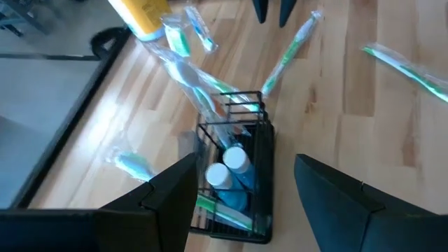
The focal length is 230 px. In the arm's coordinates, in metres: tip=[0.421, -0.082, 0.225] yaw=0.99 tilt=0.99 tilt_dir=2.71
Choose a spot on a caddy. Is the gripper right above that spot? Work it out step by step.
Caddy: at (235, 183)
Where the gripper would land: (273, 241)
Error right in the image ≈ -0.029 m
Error up in the image ≈ 0.042 m
Image right, in the arm's axes = (cos(yaw), sin(yaw)) = (cos(0.99), sin(0.99)) = (0.549, 0.836)
Image up, in the arm's axes = (-sin(yaw), cos(yaw)) = (-0.836, 0.549)
Move = error right × image right + error up × image up = -0.029 × (0.549, 0.836) + 0.042 × (-0.836, 0.549) = (-0.051, -0.001) m
New position = tip + move = (0.421, -0.082) + (-0.051, -0.001) = (0.370, -0.083) m
Length of the move = √((-0.051)² + (-0.001)²) = 0.051 m
Lined up (within 0.02 m)? 0.051 ≥ 0.02, so no
